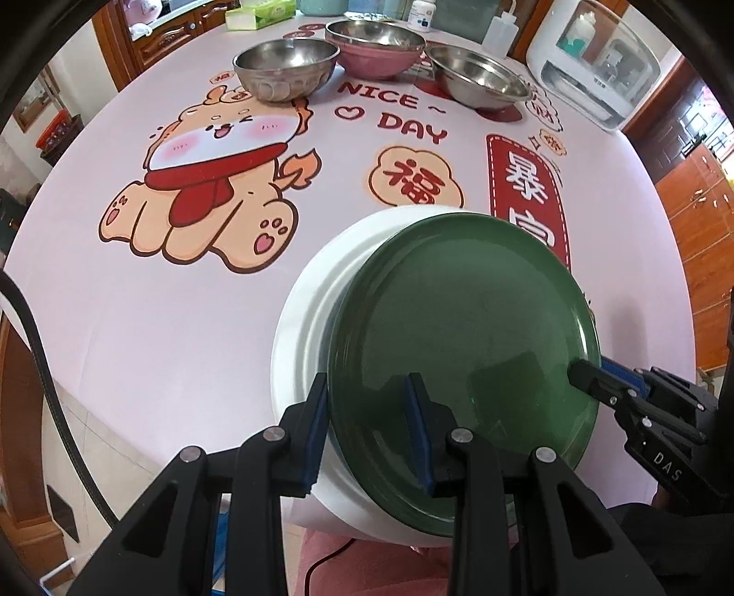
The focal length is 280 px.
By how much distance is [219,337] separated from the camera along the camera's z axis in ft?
0.53

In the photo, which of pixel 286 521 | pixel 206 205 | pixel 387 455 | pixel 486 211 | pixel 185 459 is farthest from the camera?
pixel 486 211

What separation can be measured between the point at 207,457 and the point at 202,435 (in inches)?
3.87

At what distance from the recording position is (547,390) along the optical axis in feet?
0.47

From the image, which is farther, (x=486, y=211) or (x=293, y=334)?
(x=486, y=211)

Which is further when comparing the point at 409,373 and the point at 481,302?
the point at 481,302

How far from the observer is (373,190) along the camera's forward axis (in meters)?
0.21

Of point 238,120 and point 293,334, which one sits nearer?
point 293,334

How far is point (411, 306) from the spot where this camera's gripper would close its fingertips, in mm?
44

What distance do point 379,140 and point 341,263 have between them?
0.15 metres

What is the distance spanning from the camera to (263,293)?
0.571ft

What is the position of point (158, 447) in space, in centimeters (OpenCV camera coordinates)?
(-14.0, 9.2, 13.5)

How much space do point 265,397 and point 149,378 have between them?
8.9 cm

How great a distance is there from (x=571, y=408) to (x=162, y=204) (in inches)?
13.70

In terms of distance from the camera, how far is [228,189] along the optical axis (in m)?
0.19

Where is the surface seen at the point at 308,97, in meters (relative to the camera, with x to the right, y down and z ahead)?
(-0.062, -0.234, 0.239)

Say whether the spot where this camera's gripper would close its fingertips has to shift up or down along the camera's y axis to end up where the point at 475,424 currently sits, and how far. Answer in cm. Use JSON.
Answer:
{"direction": "down", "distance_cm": 2.5}

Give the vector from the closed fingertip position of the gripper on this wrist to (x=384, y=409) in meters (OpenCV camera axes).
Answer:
(0.009, 0.010, -0.007)

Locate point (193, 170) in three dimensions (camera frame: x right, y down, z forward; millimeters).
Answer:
(-154, -126, 197)

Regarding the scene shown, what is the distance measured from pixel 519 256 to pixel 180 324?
0.734ft

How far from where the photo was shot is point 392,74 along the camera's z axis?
251 millimetres

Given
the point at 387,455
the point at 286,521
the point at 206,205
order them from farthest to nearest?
the point at 206,205 → the point at 286,521 → the point at 387,455

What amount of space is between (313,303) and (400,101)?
262 millimetres

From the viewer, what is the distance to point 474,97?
24.5 cm

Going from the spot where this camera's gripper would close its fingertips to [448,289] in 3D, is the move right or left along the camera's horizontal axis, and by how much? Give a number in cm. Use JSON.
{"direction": "right", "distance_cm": 4.4}

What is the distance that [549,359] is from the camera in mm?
147

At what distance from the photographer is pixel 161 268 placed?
16.9 centimetres
